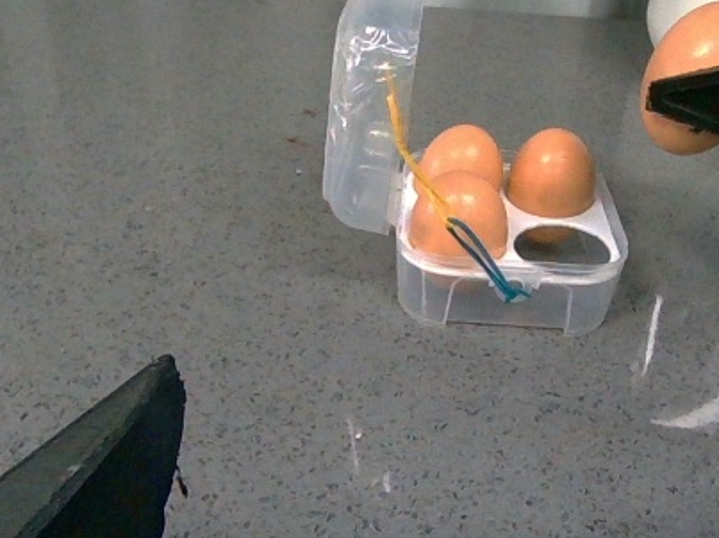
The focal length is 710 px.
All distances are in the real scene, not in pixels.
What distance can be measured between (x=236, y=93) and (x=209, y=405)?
1.020 ft

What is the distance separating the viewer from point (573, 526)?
234mm

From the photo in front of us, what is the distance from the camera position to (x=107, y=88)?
53.2 cm

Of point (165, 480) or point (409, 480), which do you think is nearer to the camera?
point (165, 480)

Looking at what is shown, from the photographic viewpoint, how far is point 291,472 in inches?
9.88

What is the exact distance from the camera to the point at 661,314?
12.71 inches

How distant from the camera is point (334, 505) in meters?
0.241

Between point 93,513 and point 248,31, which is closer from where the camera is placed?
point 93,513

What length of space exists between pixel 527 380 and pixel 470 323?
3.9cm

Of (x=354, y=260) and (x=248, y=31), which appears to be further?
(x=248, y=31)

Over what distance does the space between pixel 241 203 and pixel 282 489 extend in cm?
19.0

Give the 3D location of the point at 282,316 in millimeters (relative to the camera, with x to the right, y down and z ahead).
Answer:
(-33, 21, 319)

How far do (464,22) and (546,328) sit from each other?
47.5 cm

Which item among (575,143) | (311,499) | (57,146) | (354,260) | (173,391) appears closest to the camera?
(173,391)

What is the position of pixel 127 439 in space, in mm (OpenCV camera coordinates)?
(-27, 20, 85)

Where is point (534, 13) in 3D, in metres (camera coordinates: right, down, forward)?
(0.183, -0.269, 0.723)

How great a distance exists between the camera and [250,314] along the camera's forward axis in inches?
12.60

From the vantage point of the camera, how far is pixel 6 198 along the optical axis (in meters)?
0.400

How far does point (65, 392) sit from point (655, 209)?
0.318m

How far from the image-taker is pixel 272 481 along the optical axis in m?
0.248

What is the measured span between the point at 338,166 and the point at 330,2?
506 millimetres

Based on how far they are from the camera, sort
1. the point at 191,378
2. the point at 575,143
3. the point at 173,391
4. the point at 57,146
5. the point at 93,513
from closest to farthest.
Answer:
the point at 93,513, the point at 173,391, the point at 191,378, the point at 575,143, the point at 57,146

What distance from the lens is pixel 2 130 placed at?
0.469 meters
